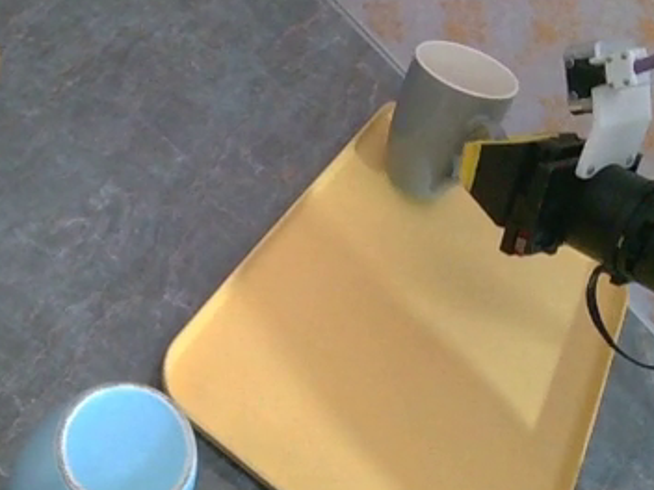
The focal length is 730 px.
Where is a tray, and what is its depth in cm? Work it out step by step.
Location: (404, 370)
Opposite edges: (262, 240), (572, 488)
Size in pixels = √((572 − 262)² + (488 − 240)²) = 397 px
Physical size ≈ 27.3 cm
Distance from the camera = focal length × physical size / size in pixels = 730 × 27.3 / 397 = 50.2 cm
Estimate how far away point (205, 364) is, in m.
0.443
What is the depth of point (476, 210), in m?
0.626
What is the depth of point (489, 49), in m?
0.722
